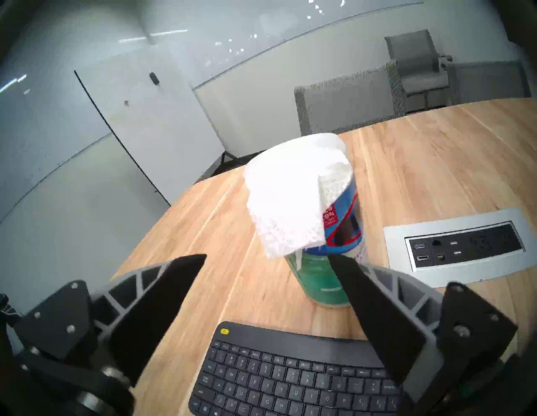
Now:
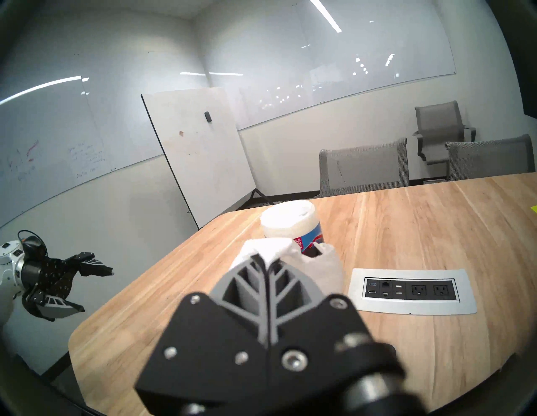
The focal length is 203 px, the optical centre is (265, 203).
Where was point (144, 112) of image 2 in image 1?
[80, 89]
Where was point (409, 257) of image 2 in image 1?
[450, 200]
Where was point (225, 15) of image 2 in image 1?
out of view
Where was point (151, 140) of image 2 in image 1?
[95, 119]
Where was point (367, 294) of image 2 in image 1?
[417, 263]
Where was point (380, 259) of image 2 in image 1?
[415, 209]
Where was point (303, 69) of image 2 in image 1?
[255, 8]
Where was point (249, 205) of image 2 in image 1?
[221, 171]
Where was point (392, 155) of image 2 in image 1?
[383, 82]
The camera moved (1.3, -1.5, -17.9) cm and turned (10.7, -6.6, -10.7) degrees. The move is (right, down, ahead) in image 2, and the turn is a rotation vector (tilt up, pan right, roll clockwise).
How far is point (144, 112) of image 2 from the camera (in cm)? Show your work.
Same point in image 1: (80, 89)
Lens distortion: too large to triangulate
Depth by eye ≈ 197.0 cm
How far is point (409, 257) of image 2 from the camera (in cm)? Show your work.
Same point in image 1: (450, 200)
Lens distortion: too large to triangulate
Depth by eye ≈ 44.7 cm
